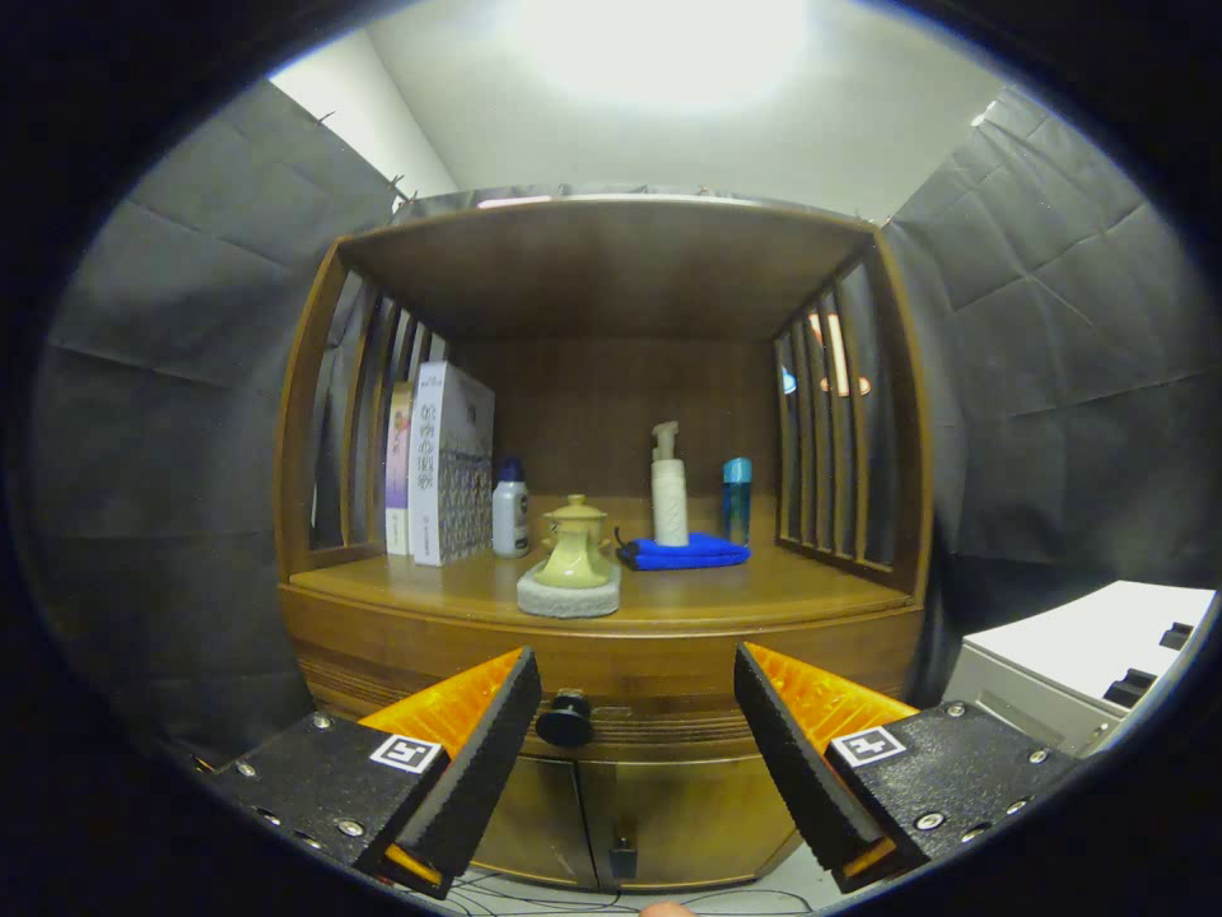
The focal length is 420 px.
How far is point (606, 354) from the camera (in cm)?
63.4
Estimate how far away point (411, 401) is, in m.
0.448
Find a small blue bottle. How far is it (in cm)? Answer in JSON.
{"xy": [740, 473], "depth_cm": 52.1}
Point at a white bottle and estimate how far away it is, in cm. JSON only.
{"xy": [508, 492], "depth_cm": 47.9}
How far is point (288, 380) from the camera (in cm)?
26.7
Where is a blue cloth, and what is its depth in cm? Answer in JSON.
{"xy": [705, 552], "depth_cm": 45.2}
